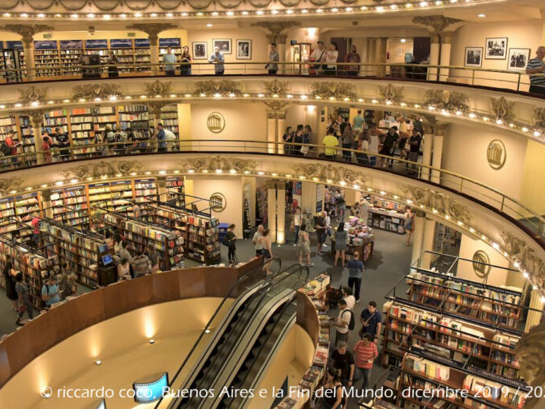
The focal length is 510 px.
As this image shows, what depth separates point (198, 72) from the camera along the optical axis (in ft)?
70.0

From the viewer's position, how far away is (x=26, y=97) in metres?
16.9

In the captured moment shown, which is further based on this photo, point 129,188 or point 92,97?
point 129,188

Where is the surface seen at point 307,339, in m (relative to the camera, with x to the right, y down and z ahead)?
(0.86, 3.31, 12.39)

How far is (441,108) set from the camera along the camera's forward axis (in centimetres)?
1441

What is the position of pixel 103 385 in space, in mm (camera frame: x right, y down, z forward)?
(-4349, 4646, 12937)

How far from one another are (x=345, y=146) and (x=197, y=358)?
9.40 metres

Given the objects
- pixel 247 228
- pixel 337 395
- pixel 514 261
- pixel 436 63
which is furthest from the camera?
pixel 247 228

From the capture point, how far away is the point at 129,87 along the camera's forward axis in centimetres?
1860

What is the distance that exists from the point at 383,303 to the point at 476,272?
3.12m

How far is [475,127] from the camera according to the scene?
48.9 feet

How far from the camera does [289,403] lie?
905 centimetres

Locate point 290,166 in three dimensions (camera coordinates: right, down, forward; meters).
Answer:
(0.65, -1.41, 18.83)

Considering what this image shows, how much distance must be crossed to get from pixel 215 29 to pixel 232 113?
3.51 metres

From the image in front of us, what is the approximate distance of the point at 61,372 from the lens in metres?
12.6

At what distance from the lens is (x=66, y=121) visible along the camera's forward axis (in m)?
20.7

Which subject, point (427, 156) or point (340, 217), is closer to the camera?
point (427, 156)

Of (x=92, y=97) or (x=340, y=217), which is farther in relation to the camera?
(x=340, y=217)

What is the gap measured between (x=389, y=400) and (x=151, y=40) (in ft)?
49.6

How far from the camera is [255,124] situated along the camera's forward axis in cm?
2123

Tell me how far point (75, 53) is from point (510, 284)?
19.3 m

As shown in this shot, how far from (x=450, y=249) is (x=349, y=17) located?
30.2 feet

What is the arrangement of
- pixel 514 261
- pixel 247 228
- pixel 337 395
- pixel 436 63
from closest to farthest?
pixel 337 395 → pixel 514 261 → pixel 436 63 → pixel 247 228
